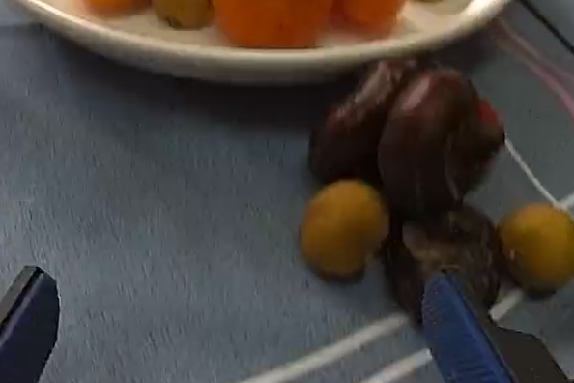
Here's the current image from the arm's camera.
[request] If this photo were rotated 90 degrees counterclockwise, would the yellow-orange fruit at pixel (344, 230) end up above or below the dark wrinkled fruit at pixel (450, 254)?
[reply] Below
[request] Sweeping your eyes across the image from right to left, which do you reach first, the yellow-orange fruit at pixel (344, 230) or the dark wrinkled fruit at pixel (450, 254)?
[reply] The dark wrinkled fruit
